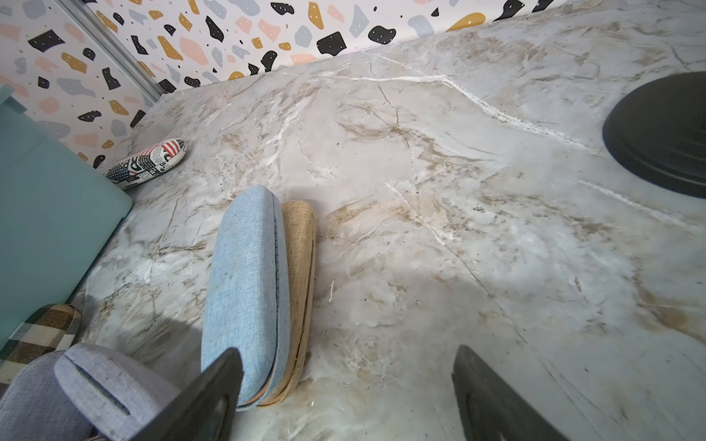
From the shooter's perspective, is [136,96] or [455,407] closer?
[455,407]

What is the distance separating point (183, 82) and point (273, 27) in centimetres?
32.2

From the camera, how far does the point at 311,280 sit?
213 mm

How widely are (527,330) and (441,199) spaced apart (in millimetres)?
113

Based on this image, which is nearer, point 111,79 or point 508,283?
point 508,283

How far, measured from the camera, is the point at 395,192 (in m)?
0.250

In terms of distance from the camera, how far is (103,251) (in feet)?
1.167

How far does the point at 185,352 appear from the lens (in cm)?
23.0

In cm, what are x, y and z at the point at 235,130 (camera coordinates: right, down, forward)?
(-19.2, -14.0, 42.2)

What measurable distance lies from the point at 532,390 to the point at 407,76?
13.67 inches

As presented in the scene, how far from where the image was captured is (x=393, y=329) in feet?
0.608

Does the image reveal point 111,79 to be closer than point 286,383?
No

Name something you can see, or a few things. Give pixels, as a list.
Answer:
- microphone stand (661, 133)

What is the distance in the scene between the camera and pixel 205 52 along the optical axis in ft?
1.817

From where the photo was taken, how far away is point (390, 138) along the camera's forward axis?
294 millimetres

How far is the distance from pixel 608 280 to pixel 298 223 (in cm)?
22.6

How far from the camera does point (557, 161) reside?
21.3cm

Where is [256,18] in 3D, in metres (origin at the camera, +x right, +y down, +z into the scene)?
(-0.175, -0.357, 0.472)
